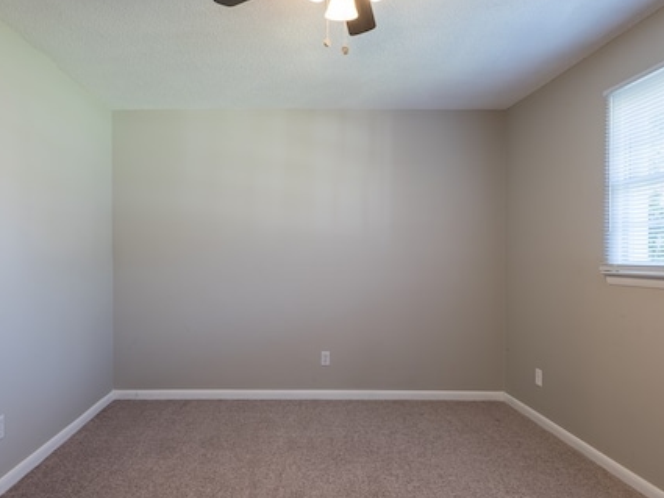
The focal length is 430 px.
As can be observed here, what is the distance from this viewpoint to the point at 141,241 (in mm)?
3434

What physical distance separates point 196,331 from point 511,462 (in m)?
2.39

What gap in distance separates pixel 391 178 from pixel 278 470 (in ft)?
7.72

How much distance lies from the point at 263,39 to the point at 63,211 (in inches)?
66.8

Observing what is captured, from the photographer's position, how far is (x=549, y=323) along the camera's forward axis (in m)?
3.18

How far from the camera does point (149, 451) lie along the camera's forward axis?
8.34 feet

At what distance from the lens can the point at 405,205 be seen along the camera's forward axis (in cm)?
367

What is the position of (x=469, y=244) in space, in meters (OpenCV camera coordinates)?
(1.11, -0.04, 3.72)

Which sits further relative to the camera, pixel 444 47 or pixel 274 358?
pixel 274 358

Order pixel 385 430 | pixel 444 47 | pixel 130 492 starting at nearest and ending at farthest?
1. pixel 130 492
2. pixel 444 47
3. pixel 385 430

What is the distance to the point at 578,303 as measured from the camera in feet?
9.45

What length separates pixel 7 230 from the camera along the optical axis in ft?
6.83

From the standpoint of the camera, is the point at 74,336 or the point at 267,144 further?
the point at 267,144

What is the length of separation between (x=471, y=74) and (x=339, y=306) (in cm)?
197

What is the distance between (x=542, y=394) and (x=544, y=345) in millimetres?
343

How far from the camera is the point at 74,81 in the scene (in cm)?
277

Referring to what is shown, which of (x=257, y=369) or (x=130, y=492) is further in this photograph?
(x=257, y=369)

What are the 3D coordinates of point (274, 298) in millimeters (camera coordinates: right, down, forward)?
(-503, 417, 3570)

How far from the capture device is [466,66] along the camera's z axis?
2819mm

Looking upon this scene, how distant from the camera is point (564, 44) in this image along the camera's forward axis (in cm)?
258

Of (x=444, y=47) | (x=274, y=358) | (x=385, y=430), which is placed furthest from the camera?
(x=274, y=358)

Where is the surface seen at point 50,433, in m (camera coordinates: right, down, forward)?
(-1.75, 1.15, 2.50)

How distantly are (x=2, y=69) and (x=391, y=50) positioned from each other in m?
2.12
